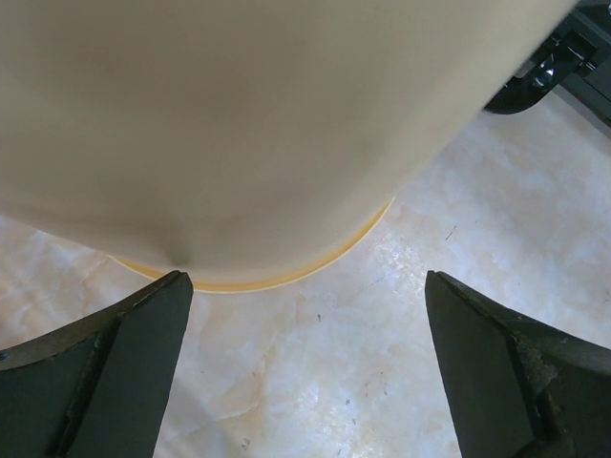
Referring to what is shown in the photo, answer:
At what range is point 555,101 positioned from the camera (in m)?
0.30

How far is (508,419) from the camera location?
8.8 cm

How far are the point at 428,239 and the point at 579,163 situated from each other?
127 mm

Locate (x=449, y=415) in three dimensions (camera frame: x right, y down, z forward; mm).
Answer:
(90, 117, 257)

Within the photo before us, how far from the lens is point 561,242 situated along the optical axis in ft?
0.92

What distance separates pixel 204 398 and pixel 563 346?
0.709ft

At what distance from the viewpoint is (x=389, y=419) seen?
0.833 ft

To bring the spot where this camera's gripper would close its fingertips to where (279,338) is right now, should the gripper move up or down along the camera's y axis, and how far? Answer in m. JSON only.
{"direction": "down", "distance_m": 0.049}

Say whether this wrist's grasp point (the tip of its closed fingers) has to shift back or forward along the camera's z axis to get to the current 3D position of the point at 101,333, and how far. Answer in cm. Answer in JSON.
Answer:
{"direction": "back", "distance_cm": 6.1}

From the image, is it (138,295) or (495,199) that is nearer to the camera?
(138,295)

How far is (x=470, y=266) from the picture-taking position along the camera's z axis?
273mm

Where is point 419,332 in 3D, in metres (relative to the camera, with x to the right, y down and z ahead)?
(0.073, 0.066, 0.264)

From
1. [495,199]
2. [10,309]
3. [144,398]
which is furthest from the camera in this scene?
[495,199]

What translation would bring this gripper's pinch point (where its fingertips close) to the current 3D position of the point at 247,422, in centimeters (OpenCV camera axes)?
(-3.5, 9.7, 9.8)

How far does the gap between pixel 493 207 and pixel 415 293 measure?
0.267 feet

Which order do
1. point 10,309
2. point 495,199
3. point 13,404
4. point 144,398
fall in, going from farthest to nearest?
1. point 495,199
2. point 10,309
3. point 144,398
4. point 13,404

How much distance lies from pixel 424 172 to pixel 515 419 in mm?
215

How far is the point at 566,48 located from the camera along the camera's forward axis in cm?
24.8

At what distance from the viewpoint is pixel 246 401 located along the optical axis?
24.9 cm

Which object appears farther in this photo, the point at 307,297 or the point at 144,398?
the point at 307,297

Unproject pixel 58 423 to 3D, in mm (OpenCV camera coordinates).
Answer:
(-43, 34, 71)

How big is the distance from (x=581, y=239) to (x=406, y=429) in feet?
0.58

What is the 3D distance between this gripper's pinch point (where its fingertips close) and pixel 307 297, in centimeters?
11.5

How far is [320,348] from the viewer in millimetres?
257

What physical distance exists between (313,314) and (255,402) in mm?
63

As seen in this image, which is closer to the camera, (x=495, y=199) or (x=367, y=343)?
(x=367, y=343)

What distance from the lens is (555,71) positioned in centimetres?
25.6
